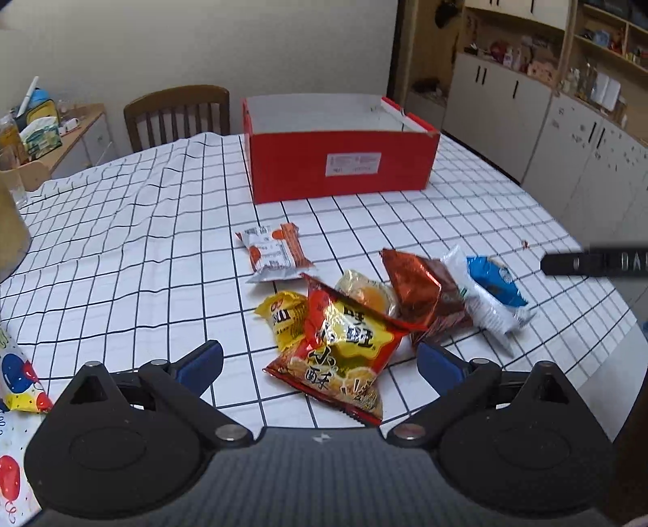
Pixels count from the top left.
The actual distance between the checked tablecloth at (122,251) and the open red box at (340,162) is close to 314 mm.
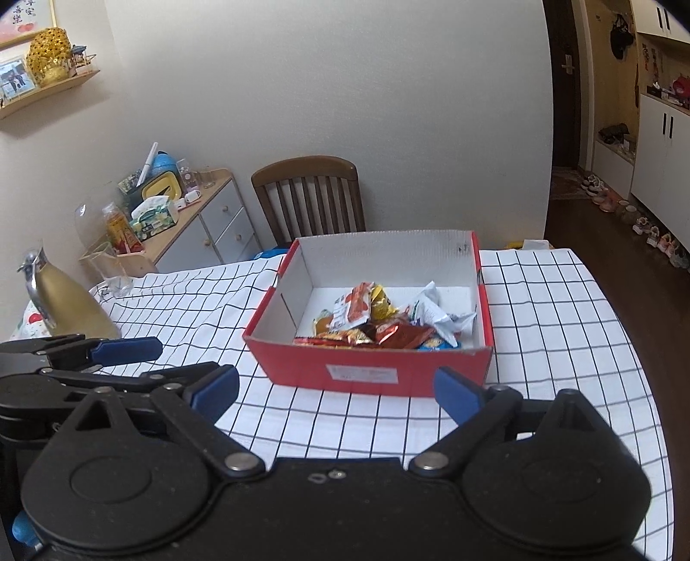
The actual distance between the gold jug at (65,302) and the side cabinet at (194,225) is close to 561 mm.
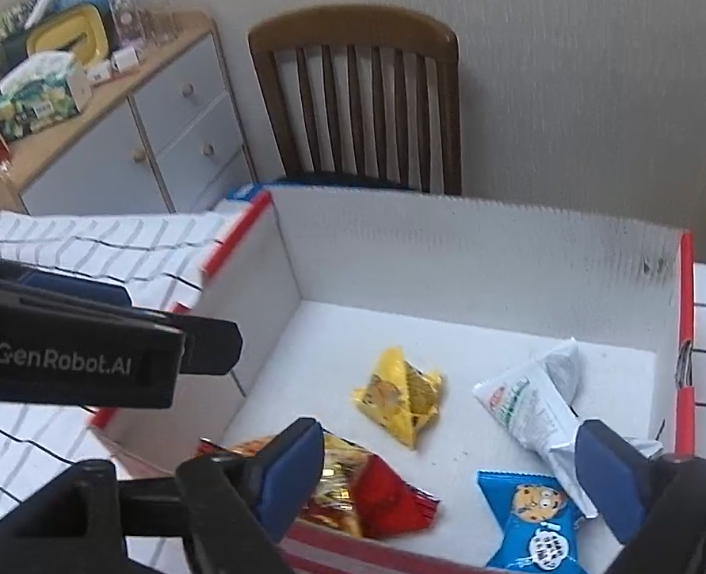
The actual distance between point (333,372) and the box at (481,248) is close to 133 mm.
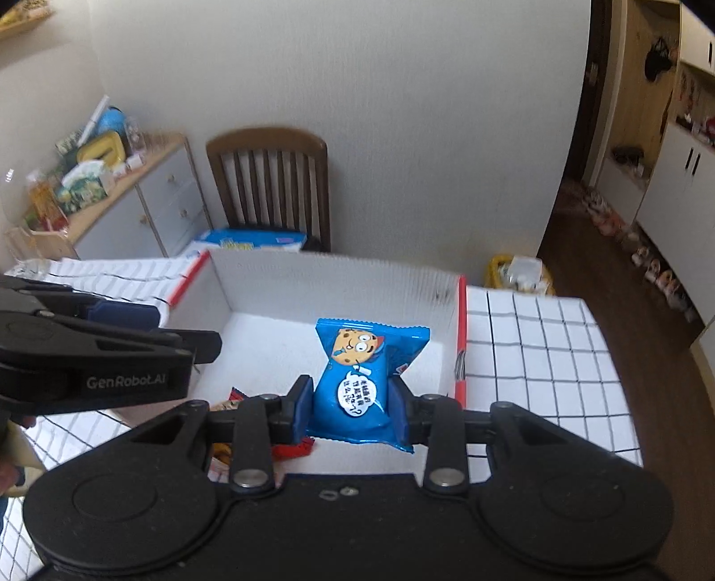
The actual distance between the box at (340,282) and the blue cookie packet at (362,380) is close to 219 mm.
